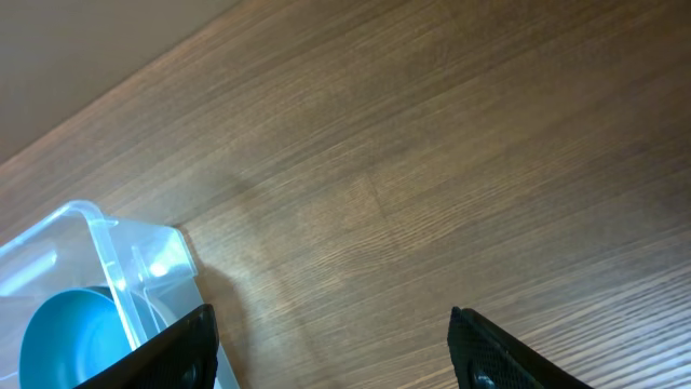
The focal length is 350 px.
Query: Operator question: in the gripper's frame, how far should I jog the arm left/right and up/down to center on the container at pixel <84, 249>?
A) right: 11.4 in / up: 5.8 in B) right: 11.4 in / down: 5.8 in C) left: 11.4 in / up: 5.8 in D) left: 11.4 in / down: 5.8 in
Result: D
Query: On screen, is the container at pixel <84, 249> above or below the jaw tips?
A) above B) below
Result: A
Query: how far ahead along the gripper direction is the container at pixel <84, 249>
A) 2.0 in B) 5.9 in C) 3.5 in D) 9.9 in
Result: D
